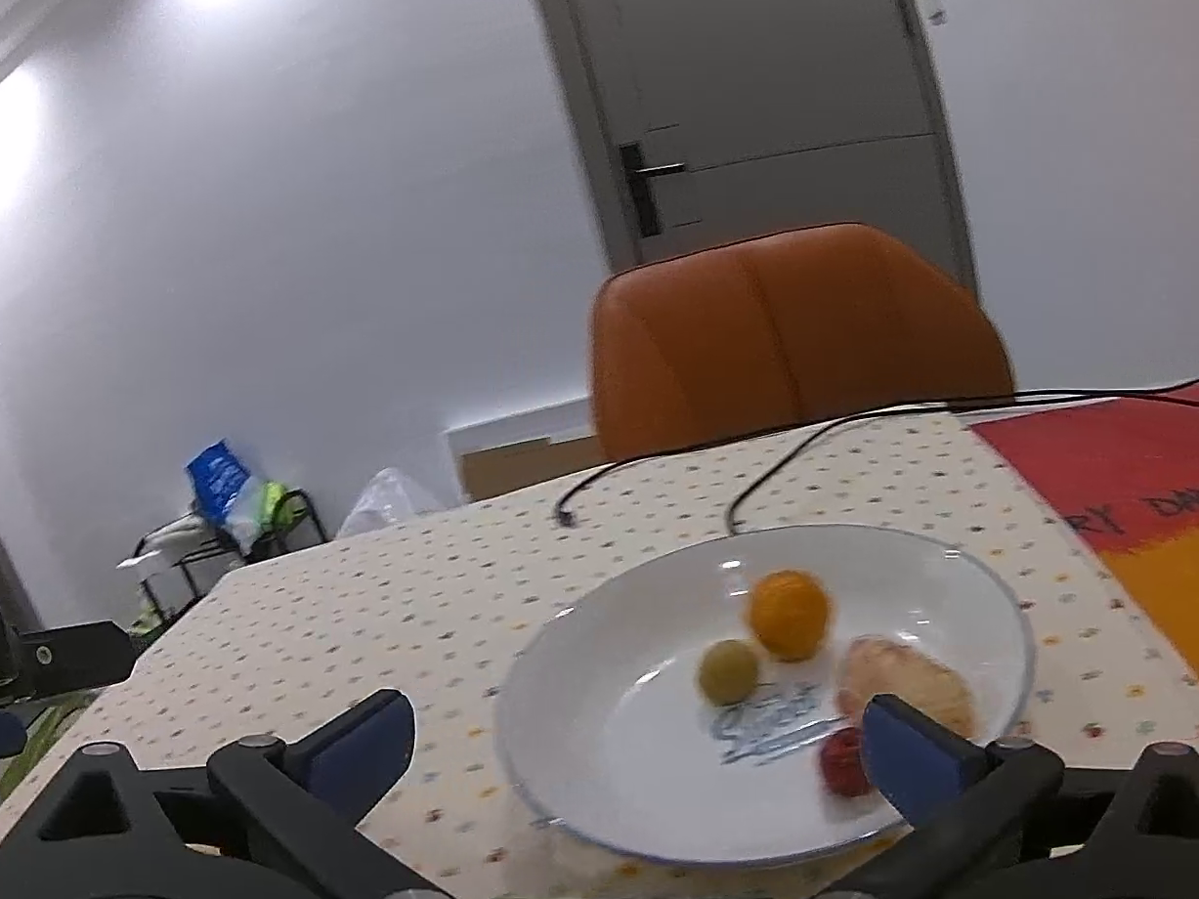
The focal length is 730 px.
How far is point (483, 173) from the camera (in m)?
1.577
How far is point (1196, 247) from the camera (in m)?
0.722
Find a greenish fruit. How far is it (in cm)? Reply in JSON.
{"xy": [728, 673], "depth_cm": 29.1}
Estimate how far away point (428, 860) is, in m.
0.255
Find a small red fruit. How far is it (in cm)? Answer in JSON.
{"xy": [843, 761], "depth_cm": 23.0}
